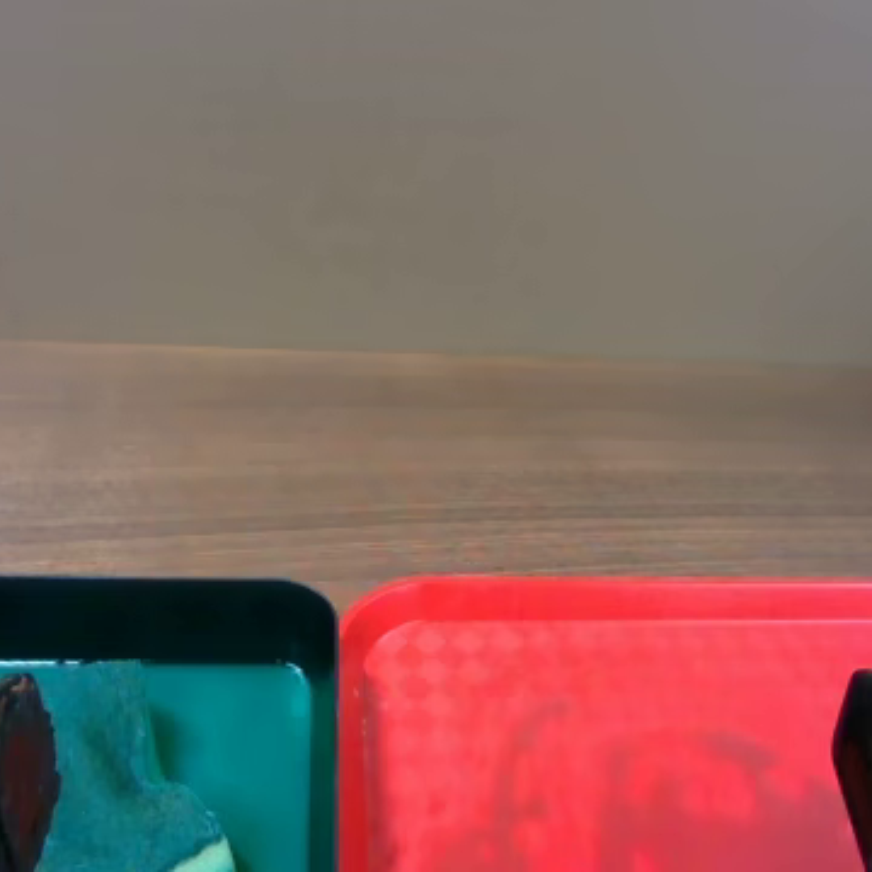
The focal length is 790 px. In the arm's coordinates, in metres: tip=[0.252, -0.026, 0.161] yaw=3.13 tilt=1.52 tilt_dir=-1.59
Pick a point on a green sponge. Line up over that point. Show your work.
Green sponge: at (136, 824)
Where the gripper would land: below the image
Gap right in the image ~ -0.074 m
Gap up in the image ~ 0.075 m
Image right, in the arm's axes = (cos(yaw), sin(yaw)) = (cos(3.13), sin(3.13)) = (-1.000, 0.012)
Image up, in the arm's axes = (-sin(yaw), cos(yaw)) = (-0.012, -1.000)
Move = gap right * image right + gap up * image up = -0.074 * (-1.000, 0.012) + 0.075 * (-0.012, -1.000) = (0.073, -0.076) m
Target = tip + move = (0.252, -0.026) + (0.073, -0.076) = (0.325, -0.102) m
Length of the move = sqrt(0.073**2 + (-0.076)**2) = 0.105 m
Already lined up (within 0.02 m)? 0.105 >= 0.02, so no
